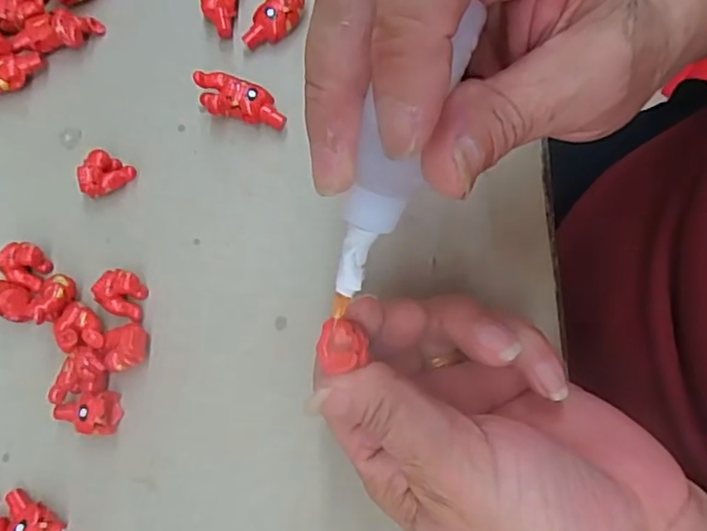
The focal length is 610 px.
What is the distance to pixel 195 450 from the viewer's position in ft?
0.792

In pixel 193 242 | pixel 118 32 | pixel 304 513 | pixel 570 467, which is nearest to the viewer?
pixel 570 467

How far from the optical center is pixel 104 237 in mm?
269

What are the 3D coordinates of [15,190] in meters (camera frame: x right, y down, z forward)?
(-0.155, -0.034, 0.277)

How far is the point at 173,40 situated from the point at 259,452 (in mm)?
196

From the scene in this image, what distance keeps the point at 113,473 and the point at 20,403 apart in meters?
0.051

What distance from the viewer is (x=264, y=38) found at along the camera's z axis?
284 millimetres

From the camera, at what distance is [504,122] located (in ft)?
0.498

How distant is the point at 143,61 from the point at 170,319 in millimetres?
127

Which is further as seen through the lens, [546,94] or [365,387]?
[365,387]

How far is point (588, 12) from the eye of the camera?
15.5 centimetres

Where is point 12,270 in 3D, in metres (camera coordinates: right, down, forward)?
(-0.145, 0.002, 0.257)

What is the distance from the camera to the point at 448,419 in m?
0.185

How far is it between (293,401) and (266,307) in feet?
0.134

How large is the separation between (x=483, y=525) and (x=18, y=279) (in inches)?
8.29

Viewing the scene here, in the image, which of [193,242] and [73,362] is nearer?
[73,362]

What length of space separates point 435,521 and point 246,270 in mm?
130

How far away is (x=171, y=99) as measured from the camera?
0.934ft

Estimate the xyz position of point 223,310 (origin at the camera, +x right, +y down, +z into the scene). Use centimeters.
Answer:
(-5.5, 1.9, 25.6)

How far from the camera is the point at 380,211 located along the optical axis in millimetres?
164

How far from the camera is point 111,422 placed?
0.238m

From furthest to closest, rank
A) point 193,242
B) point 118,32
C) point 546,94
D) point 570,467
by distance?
point 118,32 → point 193,242 → point 570,467 → point 546,94

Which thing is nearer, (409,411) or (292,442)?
(409,411)
